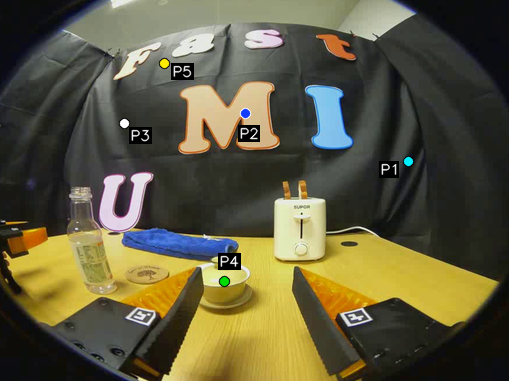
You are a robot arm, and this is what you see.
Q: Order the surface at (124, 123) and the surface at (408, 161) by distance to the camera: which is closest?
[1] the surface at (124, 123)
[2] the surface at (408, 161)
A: 2
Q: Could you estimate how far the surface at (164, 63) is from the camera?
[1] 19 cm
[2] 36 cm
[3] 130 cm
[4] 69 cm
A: 4
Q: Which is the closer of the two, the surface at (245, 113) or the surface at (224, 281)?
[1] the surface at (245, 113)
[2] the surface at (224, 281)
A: 2
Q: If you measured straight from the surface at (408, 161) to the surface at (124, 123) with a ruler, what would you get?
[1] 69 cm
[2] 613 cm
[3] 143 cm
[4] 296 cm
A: 3
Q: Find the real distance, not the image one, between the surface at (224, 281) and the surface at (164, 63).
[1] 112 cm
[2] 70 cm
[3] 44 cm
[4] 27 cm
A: 1
